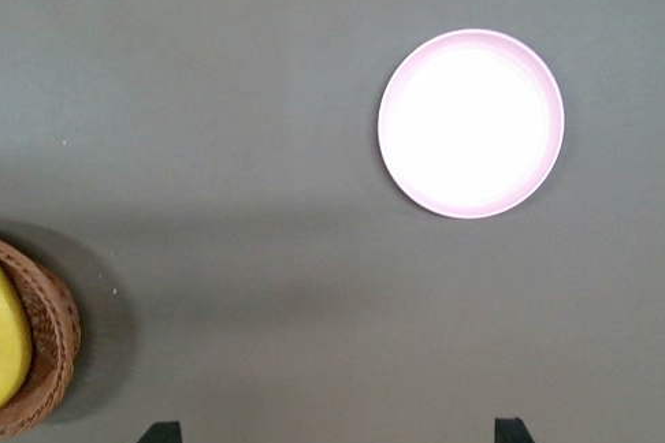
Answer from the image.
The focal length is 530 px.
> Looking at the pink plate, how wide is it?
Best guess: 198 millimeters.
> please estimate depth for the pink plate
That's 573 millimeters.
